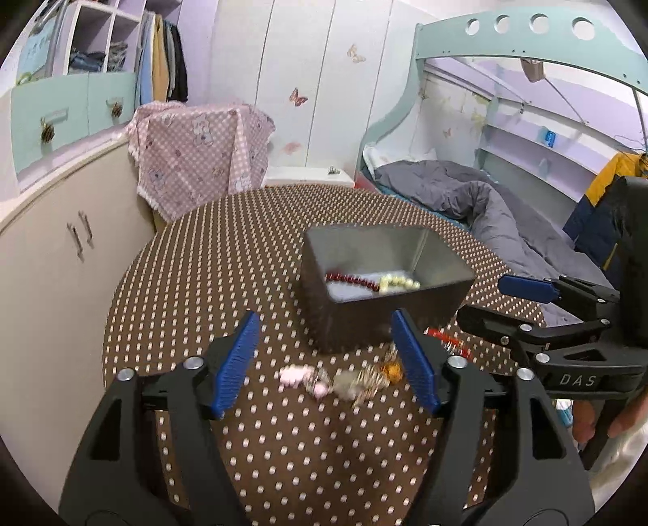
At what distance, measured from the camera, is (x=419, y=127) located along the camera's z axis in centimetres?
163.8

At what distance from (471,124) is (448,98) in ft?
1.07

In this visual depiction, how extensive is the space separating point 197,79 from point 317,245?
1559 mm

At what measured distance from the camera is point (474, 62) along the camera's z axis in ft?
4.31

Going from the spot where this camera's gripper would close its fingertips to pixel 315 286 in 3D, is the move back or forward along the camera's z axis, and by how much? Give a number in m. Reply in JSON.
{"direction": "forward", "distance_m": 0.059}

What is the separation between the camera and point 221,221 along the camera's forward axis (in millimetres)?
339

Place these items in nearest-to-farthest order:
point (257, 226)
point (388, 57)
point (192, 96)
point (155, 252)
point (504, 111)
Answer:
1. point (155, 252)
2. point (257, 226)
3. point (192, 96)
4. point (388, 57)
5. point (504, 111)

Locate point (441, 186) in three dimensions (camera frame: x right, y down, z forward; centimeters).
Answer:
(65.0, -35.6, 126.1)

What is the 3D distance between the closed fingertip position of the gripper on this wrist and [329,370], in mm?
78

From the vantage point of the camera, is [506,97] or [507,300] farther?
[506,97]

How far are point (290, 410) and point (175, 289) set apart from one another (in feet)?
0.54

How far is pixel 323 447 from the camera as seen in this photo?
0.13m

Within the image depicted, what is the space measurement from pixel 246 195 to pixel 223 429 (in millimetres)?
376

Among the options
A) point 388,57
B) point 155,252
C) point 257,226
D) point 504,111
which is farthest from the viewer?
point 504,111

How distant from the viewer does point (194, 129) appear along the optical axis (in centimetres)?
78.3

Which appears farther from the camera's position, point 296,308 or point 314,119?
point 314,119

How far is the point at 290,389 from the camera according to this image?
0.16m

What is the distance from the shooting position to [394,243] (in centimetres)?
26.5

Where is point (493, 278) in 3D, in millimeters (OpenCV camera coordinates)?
(259, 43, 320)

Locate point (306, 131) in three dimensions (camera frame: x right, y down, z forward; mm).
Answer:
(-126, -801, 1548)

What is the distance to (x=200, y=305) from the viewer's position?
0.21 m

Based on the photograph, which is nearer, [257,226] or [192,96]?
[257,226]

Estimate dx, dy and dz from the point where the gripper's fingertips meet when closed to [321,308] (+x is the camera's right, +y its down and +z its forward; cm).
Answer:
(-0.2, 0.7, 4.9)

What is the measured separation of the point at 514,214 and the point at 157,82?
1.93 metres

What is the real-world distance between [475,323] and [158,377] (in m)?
0.15

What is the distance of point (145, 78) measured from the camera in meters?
0.69

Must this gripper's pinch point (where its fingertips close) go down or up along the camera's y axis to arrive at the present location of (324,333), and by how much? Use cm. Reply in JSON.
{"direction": "down", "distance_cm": 2.6}
